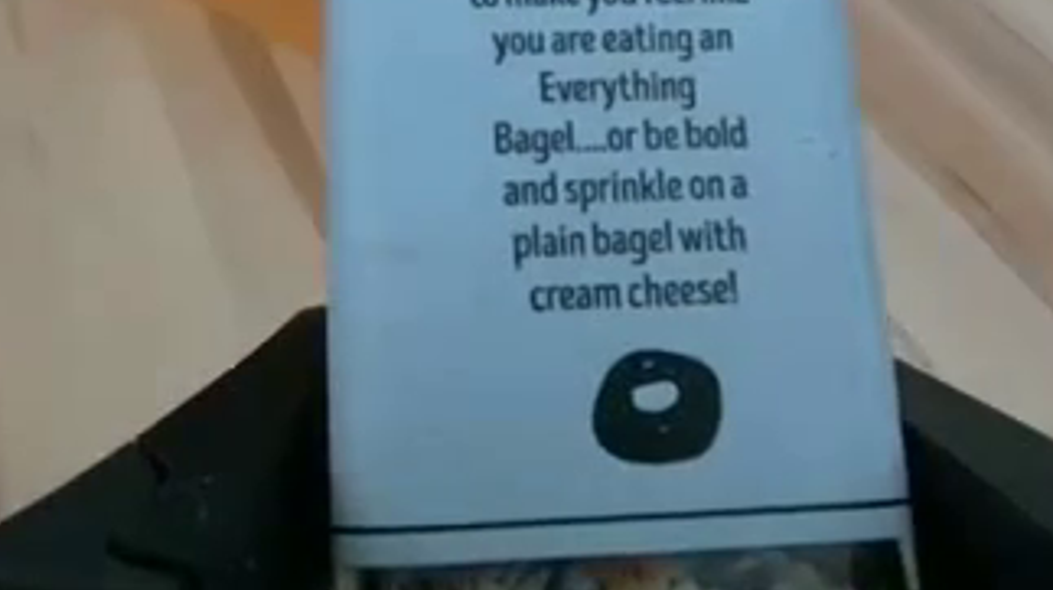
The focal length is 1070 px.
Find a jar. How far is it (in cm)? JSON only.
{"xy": [624, 552], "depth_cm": 7.3}
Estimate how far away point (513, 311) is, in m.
0.076
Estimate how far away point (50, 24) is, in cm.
41.6
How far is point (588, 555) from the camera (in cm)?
7.3
